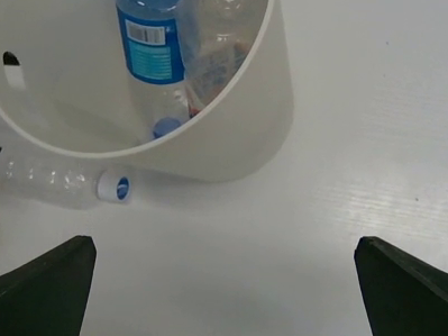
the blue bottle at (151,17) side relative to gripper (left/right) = left
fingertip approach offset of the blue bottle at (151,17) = 22 cm
